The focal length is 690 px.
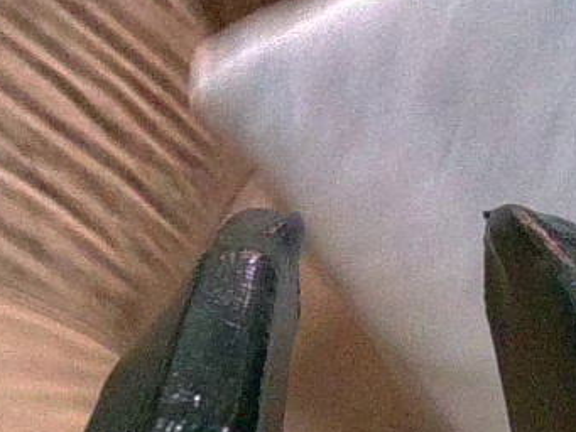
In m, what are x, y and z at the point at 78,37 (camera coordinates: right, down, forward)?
(-0.185, -0.158, 0.616)

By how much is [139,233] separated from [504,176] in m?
0.461

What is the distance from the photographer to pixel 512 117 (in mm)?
200

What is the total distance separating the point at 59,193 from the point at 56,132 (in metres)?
0.053

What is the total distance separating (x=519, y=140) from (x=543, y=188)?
0.062ft

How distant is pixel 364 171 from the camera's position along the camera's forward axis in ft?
0.669

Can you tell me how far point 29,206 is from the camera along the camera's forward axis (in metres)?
0.536

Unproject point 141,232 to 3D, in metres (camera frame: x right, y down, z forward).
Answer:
(-0.129, 0.014, 0.623)

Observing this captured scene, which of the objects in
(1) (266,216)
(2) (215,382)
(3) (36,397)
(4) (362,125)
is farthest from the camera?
(3) (36,397)

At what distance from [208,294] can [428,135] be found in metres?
0.136

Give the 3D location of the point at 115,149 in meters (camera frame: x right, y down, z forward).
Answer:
(-0.151, -0.059, 0.618)

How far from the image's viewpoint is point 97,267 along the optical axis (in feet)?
1.873

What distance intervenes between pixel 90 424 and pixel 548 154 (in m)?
0.176

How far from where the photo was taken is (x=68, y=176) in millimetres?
573

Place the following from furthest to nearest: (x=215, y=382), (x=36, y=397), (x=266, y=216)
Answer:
(x=36, y=397), (x=266, y=216), (x=215, y=382)

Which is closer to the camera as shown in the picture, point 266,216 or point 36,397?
point 266,216

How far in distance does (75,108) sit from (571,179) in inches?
18.70

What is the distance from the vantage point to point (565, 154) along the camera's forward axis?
0.212m

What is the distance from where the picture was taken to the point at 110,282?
1.902ft

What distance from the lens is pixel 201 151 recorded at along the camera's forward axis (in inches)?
27.79

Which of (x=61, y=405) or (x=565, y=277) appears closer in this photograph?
(x=565, y=277)

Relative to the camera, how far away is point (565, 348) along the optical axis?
7.1 centimetres

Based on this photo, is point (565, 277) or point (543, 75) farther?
point (543, 75)
